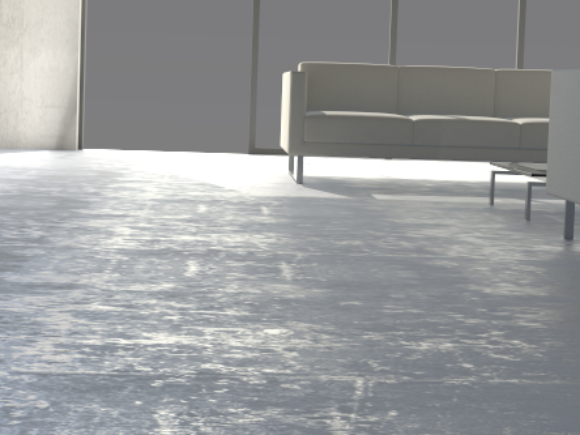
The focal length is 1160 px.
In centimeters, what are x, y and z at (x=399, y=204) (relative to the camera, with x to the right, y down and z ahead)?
(48, -6, 516)

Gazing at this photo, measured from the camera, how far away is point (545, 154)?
6.15 meters

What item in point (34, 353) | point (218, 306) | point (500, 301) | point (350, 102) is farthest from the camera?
point (350, 102)

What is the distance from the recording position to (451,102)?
6.68 meters

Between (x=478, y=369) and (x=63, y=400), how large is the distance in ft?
2.50

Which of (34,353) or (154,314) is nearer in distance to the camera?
(34,353)

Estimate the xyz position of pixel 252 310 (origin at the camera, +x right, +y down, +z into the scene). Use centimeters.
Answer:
(-8, 21, 260)

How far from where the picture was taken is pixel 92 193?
16.9 ft

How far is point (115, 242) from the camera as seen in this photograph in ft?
11.9

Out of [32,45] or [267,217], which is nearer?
[267,217]

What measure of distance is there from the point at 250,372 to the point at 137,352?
247 mm

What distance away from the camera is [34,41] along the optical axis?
8.25m

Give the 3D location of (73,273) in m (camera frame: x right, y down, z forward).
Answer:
(-0.56, 0.14, 3.00)

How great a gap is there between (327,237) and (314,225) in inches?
13.0

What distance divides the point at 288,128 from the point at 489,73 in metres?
1.35

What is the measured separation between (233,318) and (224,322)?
1.9 inches

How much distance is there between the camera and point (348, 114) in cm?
607

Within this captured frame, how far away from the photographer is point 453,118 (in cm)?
611

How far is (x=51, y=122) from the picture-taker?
8319mm

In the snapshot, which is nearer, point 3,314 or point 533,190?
point 3,314

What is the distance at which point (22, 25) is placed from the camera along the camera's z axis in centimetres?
823

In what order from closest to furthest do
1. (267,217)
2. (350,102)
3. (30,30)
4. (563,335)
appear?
(563,335), (267,217), (350,102), (30,30)

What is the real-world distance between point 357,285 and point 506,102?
3963 millimetres
